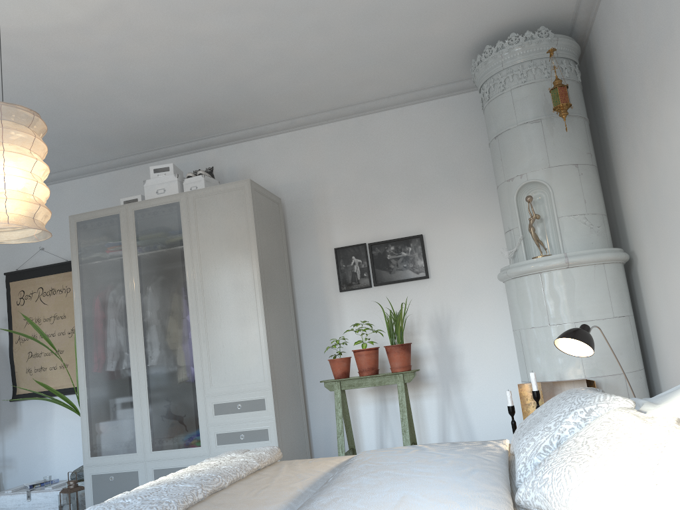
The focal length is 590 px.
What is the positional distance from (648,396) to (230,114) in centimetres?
339

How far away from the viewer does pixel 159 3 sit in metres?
3.02

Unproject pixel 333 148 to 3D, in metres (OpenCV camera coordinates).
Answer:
(-0.06, -0.93, 4.65)

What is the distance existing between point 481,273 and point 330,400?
4.79ft

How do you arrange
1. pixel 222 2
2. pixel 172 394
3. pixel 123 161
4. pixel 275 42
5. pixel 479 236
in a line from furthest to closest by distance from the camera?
pixel 172 394, pixel 123 161, pixel 479 236, pixel 275 42, pixel 222 2

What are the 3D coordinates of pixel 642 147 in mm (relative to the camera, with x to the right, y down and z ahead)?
(1571, -616, 3057)

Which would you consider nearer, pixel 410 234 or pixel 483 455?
pixel 483 455

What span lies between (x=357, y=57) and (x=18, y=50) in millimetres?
1991

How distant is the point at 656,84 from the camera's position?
2699 millimetres

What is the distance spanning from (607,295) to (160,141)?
11.5 ft

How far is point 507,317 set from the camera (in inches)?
165

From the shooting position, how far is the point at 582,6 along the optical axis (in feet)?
11.5

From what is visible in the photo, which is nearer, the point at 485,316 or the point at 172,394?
the point at 485,316

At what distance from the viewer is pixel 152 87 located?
3.89 metres

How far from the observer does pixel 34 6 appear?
292 cm

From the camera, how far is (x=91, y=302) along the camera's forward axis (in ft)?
23.7

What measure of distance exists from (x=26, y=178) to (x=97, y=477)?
8.03 feet

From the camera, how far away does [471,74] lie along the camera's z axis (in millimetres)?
4296

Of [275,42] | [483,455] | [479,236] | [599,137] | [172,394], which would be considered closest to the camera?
[483,455]

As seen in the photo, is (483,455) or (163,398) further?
(163,398)

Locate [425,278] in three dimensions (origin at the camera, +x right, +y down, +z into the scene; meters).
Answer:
(0.63, 0.09, 4.33)

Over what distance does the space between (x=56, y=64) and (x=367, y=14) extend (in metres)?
1.85

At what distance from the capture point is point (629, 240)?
11.8 ft
